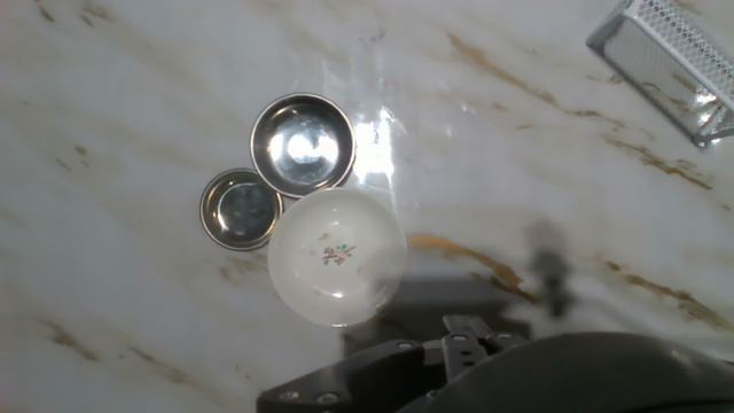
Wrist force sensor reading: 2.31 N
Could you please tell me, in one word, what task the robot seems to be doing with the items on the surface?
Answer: Manipulation
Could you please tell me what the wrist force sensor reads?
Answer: 2.31 N
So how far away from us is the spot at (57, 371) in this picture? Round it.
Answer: 0.40 m
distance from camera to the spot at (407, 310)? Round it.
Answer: 0.40 m
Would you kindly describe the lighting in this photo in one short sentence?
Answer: The light is bright enough to leave strong glare on the shiny surfaces, with a shadow near the gripper.
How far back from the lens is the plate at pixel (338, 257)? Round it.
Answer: 0.39 m
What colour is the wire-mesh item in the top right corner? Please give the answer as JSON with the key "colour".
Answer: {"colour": "white"}
